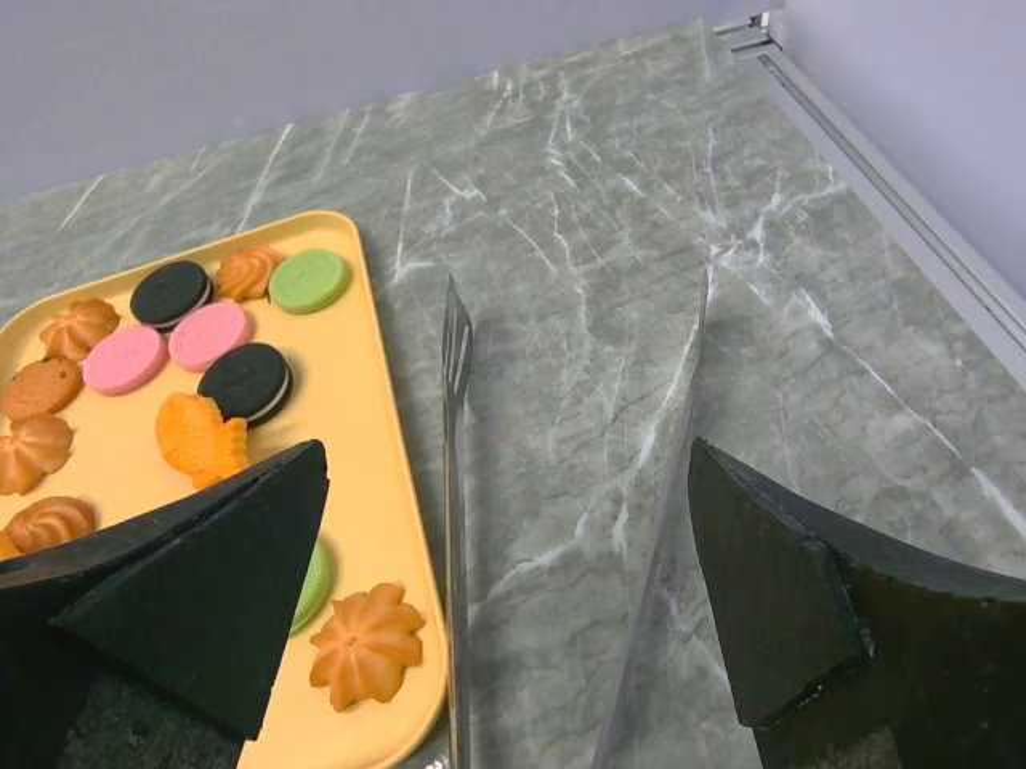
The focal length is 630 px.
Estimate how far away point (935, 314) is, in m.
0.29
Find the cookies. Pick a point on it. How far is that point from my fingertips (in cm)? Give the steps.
Where the fingertips would meet: pixel (502, 459), depth ≈ 14.9 cm
Cookies: pixel (210, 335), depth ≈ 34.1 cm
Ahead = object depth − fingertip depth = 34.1 − 14.9 = 19.2 cm
Right of the fingertips ≈ -16.6 cm
Down from the fingertips ≈ -4.3 cm
Total distance = √(ahead² + right² + down²) = √(19.2² + (-16.6)² + (-4.3)²) = 25.7 cm
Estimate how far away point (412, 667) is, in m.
0.23
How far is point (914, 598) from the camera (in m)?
0.06
